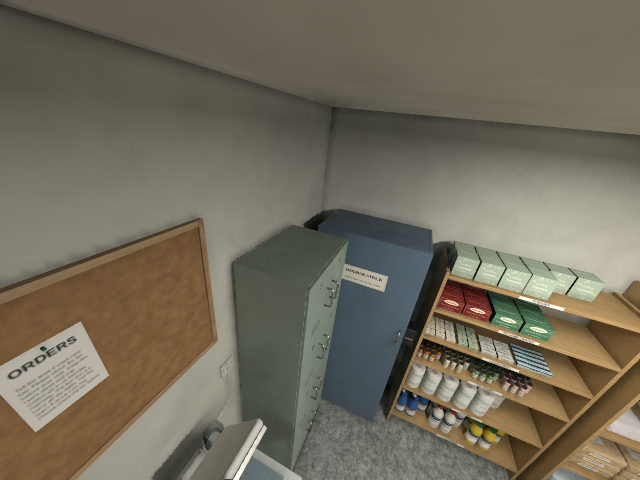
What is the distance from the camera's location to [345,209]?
188.7cm

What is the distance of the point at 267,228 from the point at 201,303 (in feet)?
1.624

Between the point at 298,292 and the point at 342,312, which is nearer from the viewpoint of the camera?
the point at 298,292

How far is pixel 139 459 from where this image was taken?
86.1cm

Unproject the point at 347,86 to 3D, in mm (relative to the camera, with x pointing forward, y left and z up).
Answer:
(748, -87, 486)

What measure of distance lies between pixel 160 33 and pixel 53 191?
372 millimetres

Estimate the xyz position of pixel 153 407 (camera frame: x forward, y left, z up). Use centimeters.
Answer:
(85.8, 60.5, -60.8)

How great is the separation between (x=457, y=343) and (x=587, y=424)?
0.782m

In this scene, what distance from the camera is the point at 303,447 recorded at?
185.9 centimetres

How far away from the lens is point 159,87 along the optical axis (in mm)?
603

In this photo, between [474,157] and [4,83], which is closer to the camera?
[4,83]

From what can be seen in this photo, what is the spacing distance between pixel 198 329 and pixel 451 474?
88.08 inches

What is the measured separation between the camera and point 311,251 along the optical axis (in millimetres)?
1205

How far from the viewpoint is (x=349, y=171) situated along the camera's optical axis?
1763 mm

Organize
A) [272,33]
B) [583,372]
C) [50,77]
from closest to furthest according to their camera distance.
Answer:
[272,33] → [50,77] → [583,372]

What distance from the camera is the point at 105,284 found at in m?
0.593

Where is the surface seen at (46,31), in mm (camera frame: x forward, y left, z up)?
(414, 479, 365)

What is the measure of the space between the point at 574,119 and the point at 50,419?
1849 mm

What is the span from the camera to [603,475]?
1.456m

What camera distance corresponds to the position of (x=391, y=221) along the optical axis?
1735mm

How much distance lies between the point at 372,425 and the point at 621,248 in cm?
212.0

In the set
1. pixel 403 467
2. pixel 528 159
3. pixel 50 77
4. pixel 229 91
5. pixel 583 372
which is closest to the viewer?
pixel 50 77
